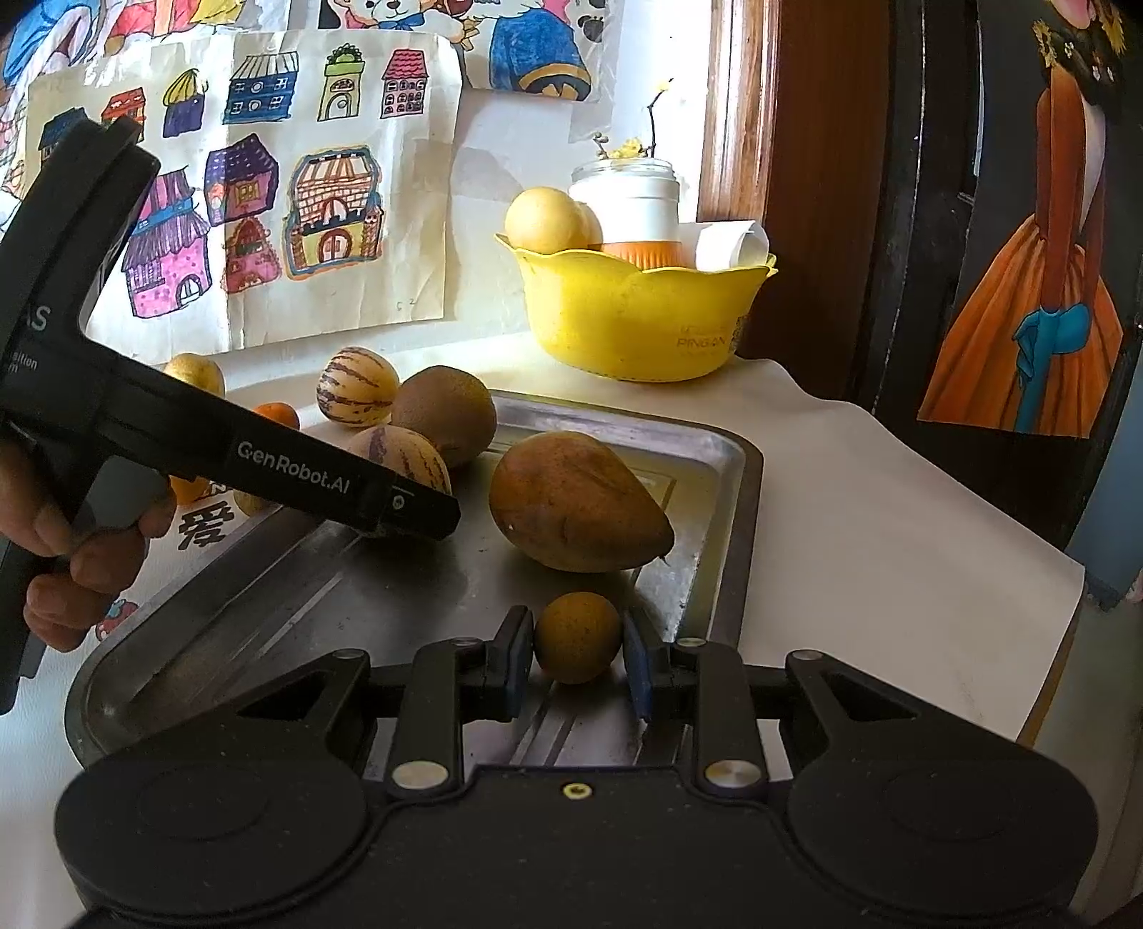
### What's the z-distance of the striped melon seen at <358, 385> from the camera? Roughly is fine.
288 millimetres

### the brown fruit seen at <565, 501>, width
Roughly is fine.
61 millimetres

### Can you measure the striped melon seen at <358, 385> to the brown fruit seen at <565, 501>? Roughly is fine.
174 millimetres

